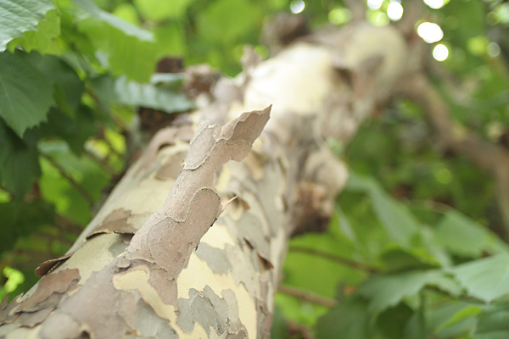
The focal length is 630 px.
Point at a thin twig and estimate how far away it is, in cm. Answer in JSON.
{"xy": [334, 258], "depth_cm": 73.6}
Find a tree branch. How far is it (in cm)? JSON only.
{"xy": [307, 296], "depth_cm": 72.2}
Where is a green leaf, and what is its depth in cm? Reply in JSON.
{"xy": [403, 287], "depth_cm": 59.6}
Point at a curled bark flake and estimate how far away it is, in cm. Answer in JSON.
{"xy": [195, 195], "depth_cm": 39.8}
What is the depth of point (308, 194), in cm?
62.6
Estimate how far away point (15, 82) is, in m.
0.456
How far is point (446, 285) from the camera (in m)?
0.581
